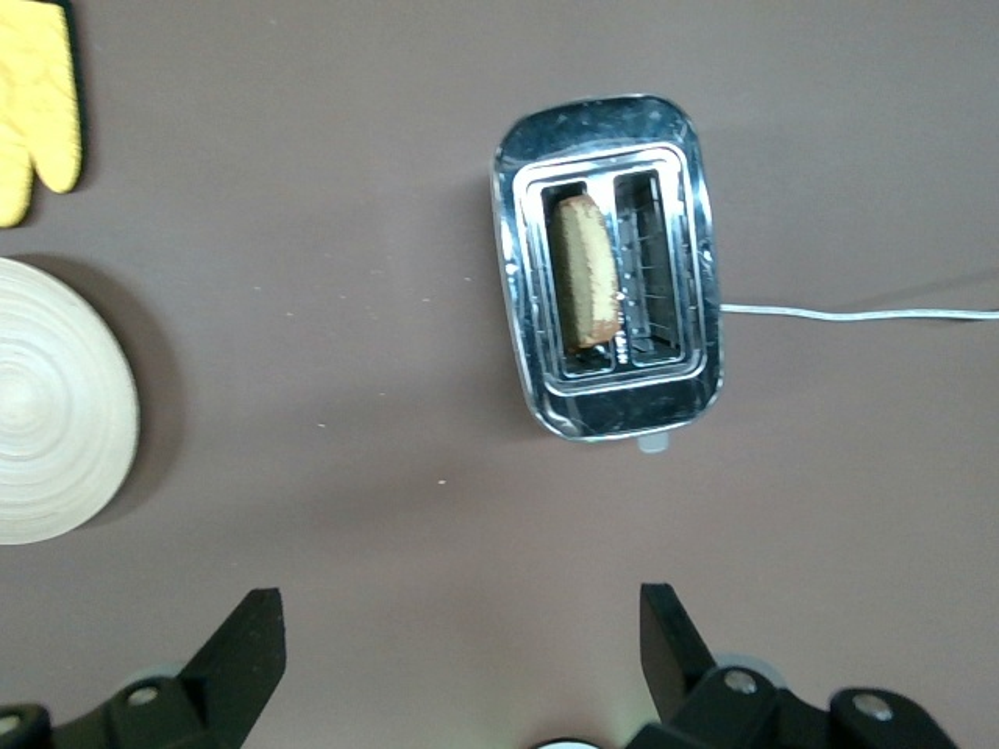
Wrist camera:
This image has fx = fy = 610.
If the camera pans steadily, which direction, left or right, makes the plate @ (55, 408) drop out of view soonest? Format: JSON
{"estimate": "right"}
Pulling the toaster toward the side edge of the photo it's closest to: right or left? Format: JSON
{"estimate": "right"}
